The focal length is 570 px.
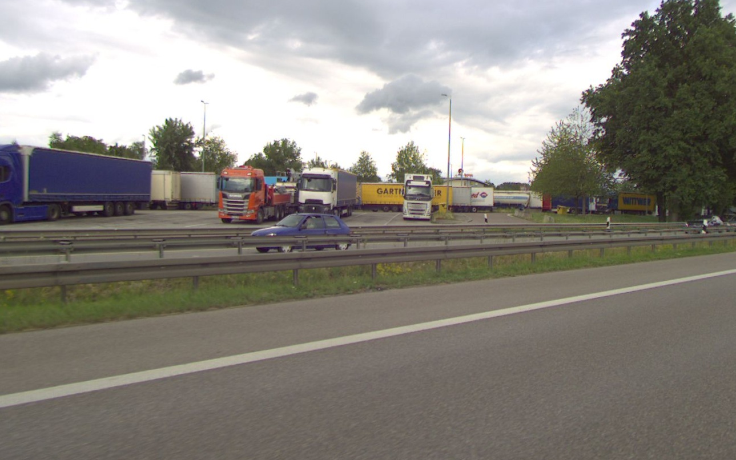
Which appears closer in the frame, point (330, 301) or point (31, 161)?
point (330, 301)

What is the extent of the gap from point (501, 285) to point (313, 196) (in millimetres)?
29904

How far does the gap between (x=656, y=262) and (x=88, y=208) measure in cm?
3178

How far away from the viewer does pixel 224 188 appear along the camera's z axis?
3540cm

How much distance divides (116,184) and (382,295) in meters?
33.0

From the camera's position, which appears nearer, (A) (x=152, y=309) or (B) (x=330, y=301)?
(A) (x=152, y=309)

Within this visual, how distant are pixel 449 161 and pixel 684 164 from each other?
23.6 metres

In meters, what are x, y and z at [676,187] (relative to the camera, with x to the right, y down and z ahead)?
(33.08, -4.42, 61.40)

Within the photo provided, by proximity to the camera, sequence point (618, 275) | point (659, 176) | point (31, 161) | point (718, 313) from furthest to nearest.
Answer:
point (659, 176)
point (31, 161)
point (618, 275)
point (718, 313)

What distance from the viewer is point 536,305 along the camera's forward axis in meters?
9.19

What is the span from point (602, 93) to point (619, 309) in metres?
61.0

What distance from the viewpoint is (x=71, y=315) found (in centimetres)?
739

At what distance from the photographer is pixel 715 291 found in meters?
11.0

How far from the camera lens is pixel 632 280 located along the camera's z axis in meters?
12.8

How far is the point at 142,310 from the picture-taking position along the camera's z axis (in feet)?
26.1

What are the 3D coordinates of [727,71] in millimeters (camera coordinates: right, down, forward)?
(34224, -14545, 54214)

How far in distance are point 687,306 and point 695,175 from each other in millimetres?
57062

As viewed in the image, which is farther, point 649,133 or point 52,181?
point 649,133

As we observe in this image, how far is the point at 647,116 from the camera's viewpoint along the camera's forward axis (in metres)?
59.1

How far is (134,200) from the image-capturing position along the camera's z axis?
40762 mm

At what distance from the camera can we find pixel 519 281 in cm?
1230

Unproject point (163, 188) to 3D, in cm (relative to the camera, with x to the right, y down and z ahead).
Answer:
(-2075, -406, 5697)

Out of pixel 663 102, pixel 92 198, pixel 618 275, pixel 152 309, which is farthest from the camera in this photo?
pixel 663 102
